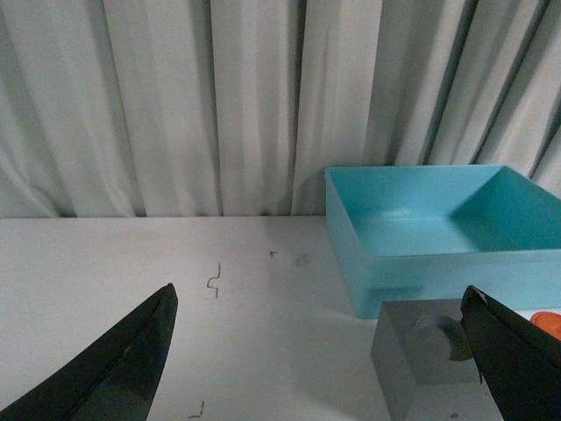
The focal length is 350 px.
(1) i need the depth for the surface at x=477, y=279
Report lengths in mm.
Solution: 393
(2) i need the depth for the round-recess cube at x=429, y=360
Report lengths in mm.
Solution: 284
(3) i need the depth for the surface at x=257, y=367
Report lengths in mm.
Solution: 375
